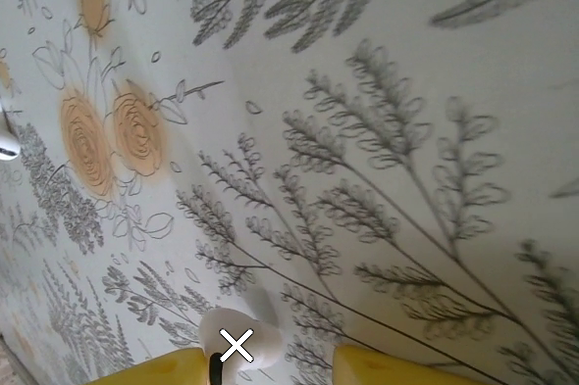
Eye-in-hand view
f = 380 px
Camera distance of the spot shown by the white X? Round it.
4in

